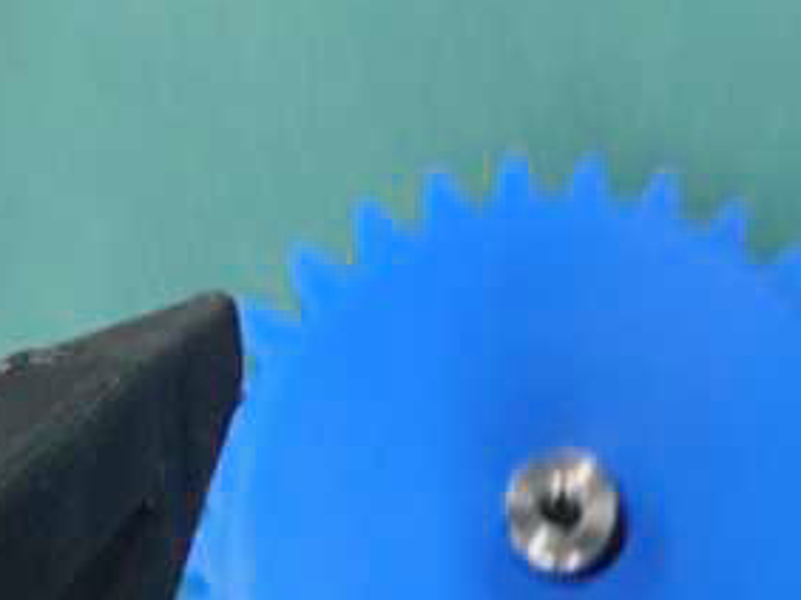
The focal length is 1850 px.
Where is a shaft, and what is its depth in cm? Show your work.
Position in the image: (560, 510)
Edges: (558, 453), (569, 581)
Span in the image = sqrt((569 - 558)^2 + (581 - 453)^2) = 128 px
Physical span ≈ 1.3 cm
Depth = focal length * physical span / span in the image = 1850 * 1.3 / 128 = 18.8 cm
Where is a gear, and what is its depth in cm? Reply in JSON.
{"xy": [387, 564], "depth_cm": 19.2}
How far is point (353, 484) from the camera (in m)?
0.195
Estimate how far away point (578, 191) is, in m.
0.210
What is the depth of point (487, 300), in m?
0.202
